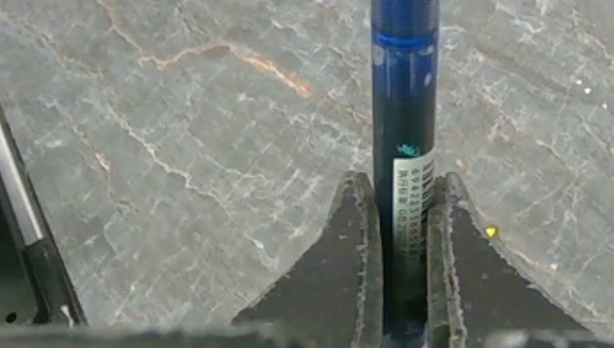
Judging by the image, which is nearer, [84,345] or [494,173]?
[84,345]

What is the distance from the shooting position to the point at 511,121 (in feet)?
1.336

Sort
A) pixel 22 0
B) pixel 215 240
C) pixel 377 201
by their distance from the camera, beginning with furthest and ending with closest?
pixel 22 0 → pixel 215 240 → pixel 377 201

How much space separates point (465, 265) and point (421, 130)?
0.080 ft

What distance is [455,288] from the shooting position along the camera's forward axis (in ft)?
0.297

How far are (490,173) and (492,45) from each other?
8.4 cm

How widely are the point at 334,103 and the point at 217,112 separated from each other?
0.239ft

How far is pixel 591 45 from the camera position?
414 millimetres

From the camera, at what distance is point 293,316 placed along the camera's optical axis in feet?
0.273

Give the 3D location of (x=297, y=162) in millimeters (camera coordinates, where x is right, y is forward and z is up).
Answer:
(-4, 437, 7)

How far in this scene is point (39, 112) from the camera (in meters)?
0.514

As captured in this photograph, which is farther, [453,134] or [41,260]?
[41,260]

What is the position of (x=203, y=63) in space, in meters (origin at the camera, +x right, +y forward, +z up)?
(-0.063, 0.493, 0.071)

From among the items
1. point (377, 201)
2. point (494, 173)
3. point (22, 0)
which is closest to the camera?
point (377, 201)

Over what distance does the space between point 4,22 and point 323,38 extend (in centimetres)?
24.1

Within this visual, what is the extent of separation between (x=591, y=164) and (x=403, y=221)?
29.6cm

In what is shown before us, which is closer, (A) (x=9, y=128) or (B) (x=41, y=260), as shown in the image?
(B) (x=41, y=260)

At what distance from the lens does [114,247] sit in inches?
17.62

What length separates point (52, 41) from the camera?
0.542 metres

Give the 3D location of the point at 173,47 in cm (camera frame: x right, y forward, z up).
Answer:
(-8.4, 50.7, 8.3)

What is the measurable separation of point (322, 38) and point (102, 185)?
0.156 m

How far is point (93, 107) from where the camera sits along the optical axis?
19.79 inches

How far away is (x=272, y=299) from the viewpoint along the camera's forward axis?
0.092 metres
